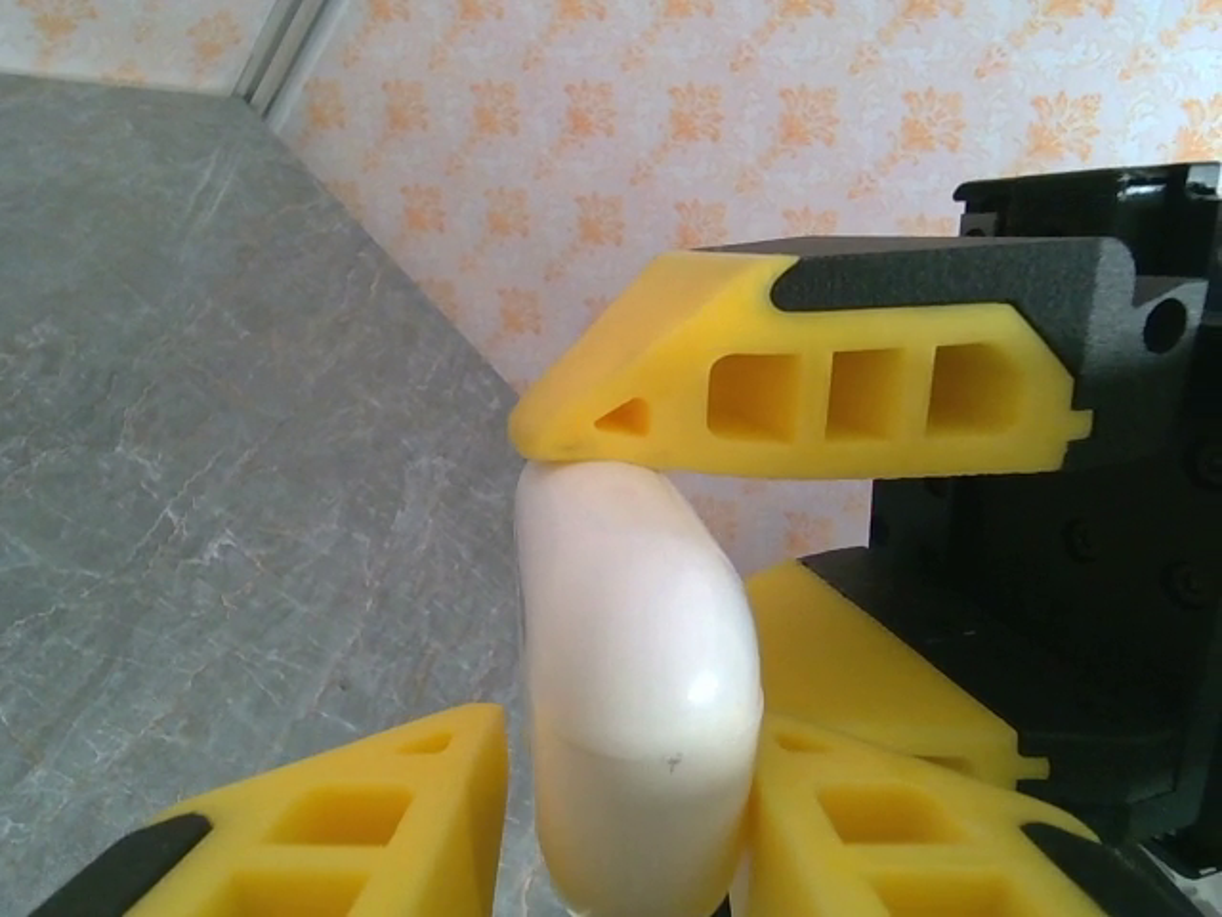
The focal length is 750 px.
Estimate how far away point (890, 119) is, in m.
0.587
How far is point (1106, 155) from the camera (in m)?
0.549
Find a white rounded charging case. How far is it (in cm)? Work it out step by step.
Location: (631, 669)
Endpoints: (530, 695), (759, 680)
Size in the image = sqrt((759 - 530)^2 + (695 - 680)^2) = 229 px
Actual size: about 2.1 cm
Depth = focal length * actual size / size in the image = 750 * 2.1 / 229 = 6.9 cm
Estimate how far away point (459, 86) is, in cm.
69.2
